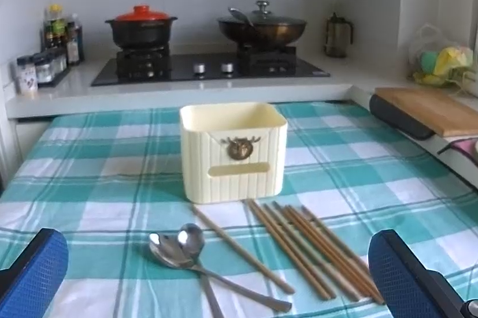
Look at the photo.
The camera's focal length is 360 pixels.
The estimated distance from the wooden chopstick at (254, 262) to the cream utensil holder at (234, 145) is 0.177 m.
The width of the cream utensil holder at (234, 145) is 0.159 m.
Comparing how far the wooden chopstick at (254, 262) and the red-lidded pot are from the camera, the nearer is the wooden chopstick.
